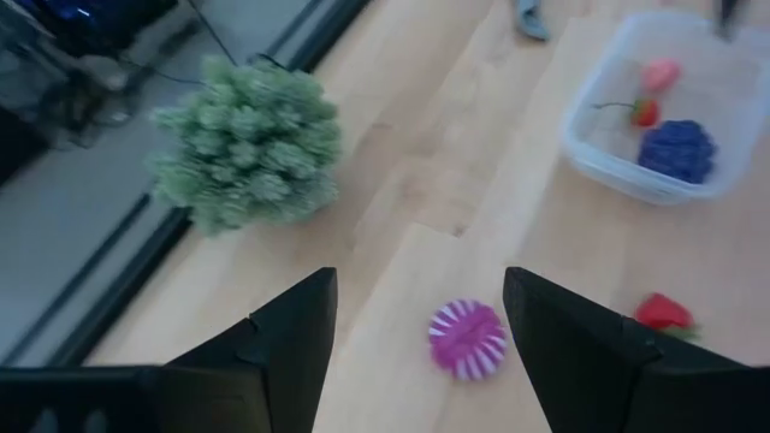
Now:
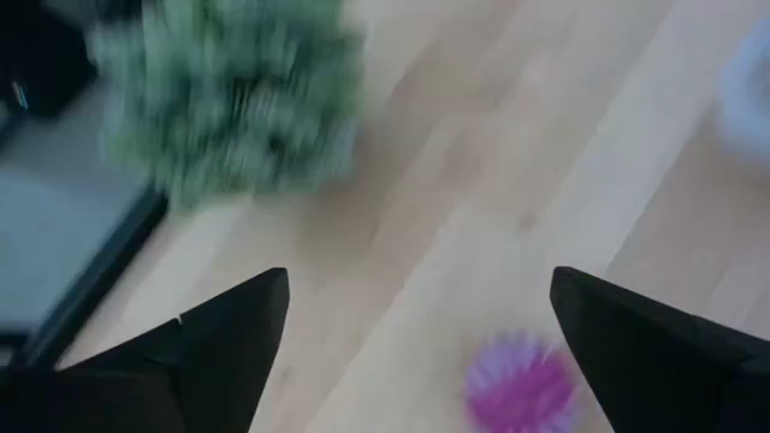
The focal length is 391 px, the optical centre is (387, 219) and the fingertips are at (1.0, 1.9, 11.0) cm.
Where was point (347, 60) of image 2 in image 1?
[329, 125]
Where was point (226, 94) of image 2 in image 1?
[255, 145]
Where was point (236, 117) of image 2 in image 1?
[259, 161]
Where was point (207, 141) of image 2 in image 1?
[237, 178]
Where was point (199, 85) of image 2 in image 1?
[237, 140]
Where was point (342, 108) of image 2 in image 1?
[330, 155]
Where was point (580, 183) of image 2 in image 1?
[493, 201]
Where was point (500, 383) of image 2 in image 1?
[450, 328]
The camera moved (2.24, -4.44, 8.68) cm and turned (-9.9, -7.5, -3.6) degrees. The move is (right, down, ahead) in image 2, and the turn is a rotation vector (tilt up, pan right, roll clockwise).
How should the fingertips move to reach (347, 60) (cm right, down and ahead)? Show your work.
Same point in image 1: (329, 125)
Lens distortion: small
Without the rotation = (329, 125) rotated by (9.9, 7.5, 3.6) degrees = (387, 49)
Shift in x = 387 − 347 = 40 px
Pixels from centre = 387 − 387 = 0 px
Depth = (focal length × move right − pixels from centre × move ahead) / shift = (391 × 2.24 − 0 × 8.68) / 40 = (875.84 − 0) / 40 = 875.84 / 40 = 21.9 cm
Right of the camera = (x − centre x) × depth / focal length = (347 − 387) × 21.9 / 391 = -2.2 cm
Down from the camera = (y − centre y) × depth / focal length = (60 − 219) × 21.9 / 391 = -8.9 cm
Offset = (right, down, depth) − fingertips = (-2.2, -8.9, 21.9) − (1.0, 1.9, 11.0) = (-3.2, -10.8, 10.9) cm
Between the fingers? no
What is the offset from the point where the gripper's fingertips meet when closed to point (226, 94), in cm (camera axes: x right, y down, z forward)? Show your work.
Same point in image 1: (255, 145)
Lens distortion: small
Without the rotation = (255, 145) rotated by (9.9, 7.5, 3.6) degrees = (312, 69)
Shift in x = 312 − 226 = 86 px
Pixels from centre = 312 − 387 = -75 px
Depth = (focal length × move right − pixels from centre × move ahead) / shift = (391 × 2.24 − (-75) × 8.68) / 86 = (875.84 − (-651)) / 86 = 1526.84 / 86 = 17.8 cm
Right of the camera = (x − centre x) × depth / focal length = (226 − 387) × 17.8 / 391 = -7.3 cm
Down from the camera = (y − centre y) × depth / focal length = (94 − 219) × 17.8 / 391 = -5.7 cm
Offset = (right, down, depth) − fingertips = (-7.3, -5.7, 17.8) − (1.0, 1.9, 11.0) = (-8.3, -7.6, 6.8) cm
Between the fingers? no
